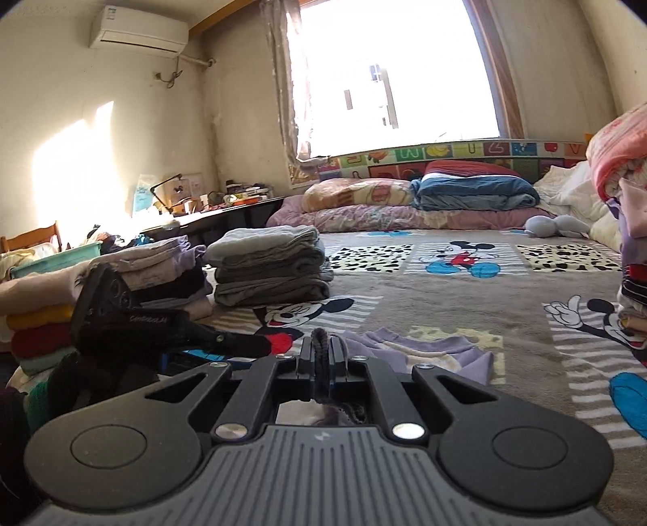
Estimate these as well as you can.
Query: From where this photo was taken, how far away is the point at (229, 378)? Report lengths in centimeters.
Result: approx. 8 cm
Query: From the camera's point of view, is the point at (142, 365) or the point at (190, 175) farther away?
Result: the point at (190, 175)
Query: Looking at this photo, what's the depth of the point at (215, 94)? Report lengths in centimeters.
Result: approx. 211 cm
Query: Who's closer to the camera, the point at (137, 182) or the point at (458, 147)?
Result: the point at (458, 147)
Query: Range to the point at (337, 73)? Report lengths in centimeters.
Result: approx. 168 cm
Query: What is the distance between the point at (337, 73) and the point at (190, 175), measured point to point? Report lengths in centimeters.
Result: approx. 131 cm
